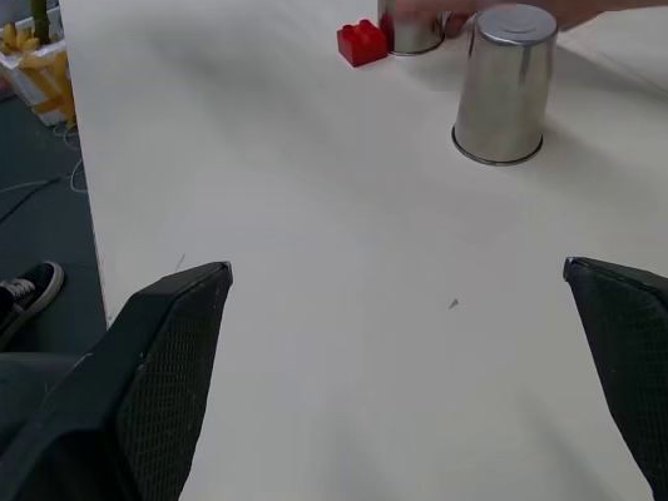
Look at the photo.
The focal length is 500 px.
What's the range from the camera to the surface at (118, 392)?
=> 6 cm
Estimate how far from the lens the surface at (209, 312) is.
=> 9 cm
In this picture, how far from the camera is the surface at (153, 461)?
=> 7 cm
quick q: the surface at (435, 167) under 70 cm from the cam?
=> yes
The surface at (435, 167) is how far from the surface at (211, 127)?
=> 17 cm
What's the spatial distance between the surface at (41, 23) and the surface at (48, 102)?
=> 20 cm
